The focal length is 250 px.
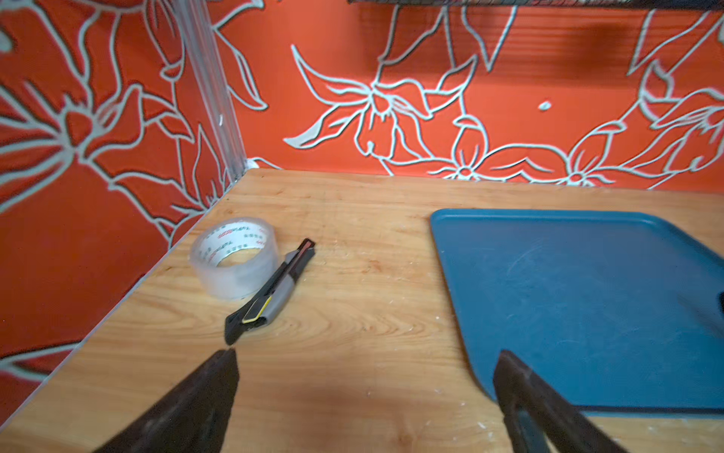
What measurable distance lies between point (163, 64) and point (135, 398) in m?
0.402

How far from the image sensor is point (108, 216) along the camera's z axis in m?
0.308

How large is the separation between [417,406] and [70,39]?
479 mm

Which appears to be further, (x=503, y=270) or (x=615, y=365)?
(x=503, y=270)

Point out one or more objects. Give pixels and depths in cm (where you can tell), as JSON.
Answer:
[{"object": "blue tray", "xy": [579, 306], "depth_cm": 28.4}, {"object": "tape roll", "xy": [234, 259]}, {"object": "utility knife", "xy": [274, 289], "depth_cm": 28.2}]

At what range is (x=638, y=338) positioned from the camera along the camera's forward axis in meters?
0.257

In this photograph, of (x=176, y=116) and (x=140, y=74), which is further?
(x=176, y=116)

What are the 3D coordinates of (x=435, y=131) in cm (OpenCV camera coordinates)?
(13.8, -16.3, 50.6)

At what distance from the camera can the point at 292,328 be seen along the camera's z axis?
265 millimetres

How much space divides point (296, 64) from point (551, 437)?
0.525 metres

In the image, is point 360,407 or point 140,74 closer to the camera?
point 360,407

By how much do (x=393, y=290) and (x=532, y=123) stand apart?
422mm

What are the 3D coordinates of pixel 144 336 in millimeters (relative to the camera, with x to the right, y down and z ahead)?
(-226, 112, 257)

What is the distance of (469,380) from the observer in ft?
0.750

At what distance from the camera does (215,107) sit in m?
0.465

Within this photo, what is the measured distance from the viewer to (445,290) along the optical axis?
0.306m

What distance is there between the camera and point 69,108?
0.266 meters

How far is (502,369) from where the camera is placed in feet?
0.292
